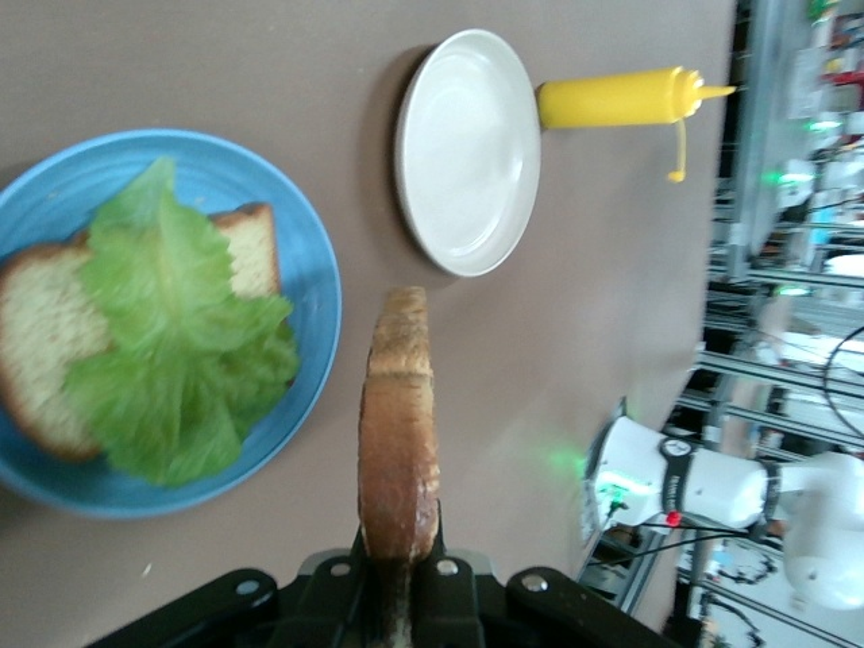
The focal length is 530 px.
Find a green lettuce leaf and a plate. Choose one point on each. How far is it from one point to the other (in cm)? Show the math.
Green lettuce leaf: at (203, 361), depth ≈ 27.5 cm
Plate: at (469, 122), depth ≈ 46.6 cm
Gap across the image ≈ 25.3 cm
Depth gap = 46.6 - 27.5 = 19.1 cm
Total distance = √(gap across the image² + depth gap²) = √(25.3² + 19.1²) = 31.7 cm
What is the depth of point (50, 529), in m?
0.267
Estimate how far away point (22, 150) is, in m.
0.232
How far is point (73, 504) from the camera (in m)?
0.246
